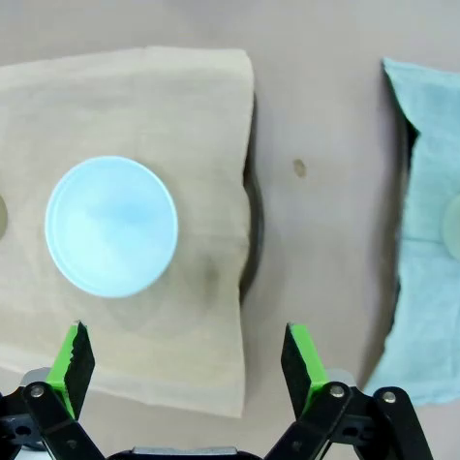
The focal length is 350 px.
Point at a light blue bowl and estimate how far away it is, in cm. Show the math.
Location: (110, 218)
Endpoints: (111, 156), (111, 296)
Span in pixels = 296 - 156 = 140 px
Actual span ≈ 11.3 cm
Distance from the camera = focal length * actual span / span in pixels = 350 * 11.3 / 140 = 28.3 cm
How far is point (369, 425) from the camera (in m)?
0.086
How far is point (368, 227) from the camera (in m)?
0.292
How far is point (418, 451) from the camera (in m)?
0.065
